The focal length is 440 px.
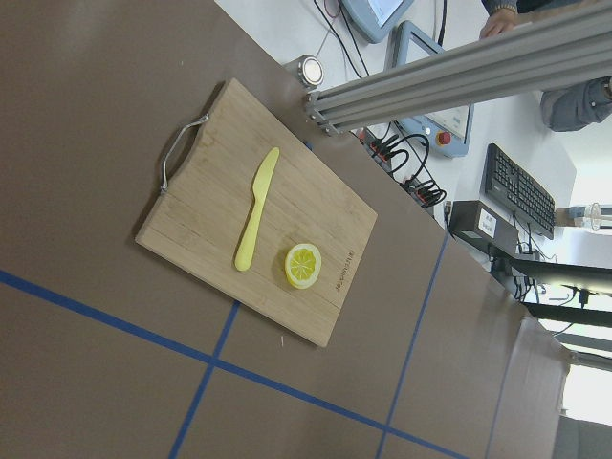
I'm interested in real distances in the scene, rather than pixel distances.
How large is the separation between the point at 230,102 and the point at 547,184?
1.289 m

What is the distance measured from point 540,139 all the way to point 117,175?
1.386 metres

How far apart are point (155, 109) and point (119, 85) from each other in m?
0.045

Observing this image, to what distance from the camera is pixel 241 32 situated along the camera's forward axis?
0.591 m

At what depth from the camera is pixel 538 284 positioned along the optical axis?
1.334m

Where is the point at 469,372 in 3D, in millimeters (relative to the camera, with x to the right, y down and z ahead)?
(363, 312, 988)

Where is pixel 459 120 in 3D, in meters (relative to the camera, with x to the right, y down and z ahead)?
(0.372, -0.273, 1.082)

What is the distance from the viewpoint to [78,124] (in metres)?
0.466

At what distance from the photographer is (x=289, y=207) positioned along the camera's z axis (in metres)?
0.630

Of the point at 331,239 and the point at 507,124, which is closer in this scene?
the point at 331,239

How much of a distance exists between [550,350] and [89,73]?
52.42 inches

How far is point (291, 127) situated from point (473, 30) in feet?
2.648

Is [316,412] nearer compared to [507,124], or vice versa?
[316,412]

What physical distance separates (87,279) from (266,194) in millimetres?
241

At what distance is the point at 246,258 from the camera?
57.7 cm

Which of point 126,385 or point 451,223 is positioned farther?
point 451,223

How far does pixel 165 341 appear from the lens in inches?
20.91

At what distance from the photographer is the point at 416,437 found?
860mm

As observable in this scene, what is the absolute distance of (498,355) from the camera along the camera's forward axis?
1.074 meters

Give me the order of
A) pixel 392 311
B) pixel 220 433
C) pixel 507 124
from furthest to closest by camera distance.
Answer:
pixel 507 124 → pixel 392 311 → pixel 220 433

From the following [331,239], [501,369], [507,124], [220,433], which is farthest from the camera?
[507,124]

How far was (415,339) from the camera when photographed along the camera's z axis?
2.806 feet

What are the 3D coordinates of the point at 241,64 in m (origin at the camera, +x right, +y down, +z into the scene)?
(-0.086, -0.223, 0.591)
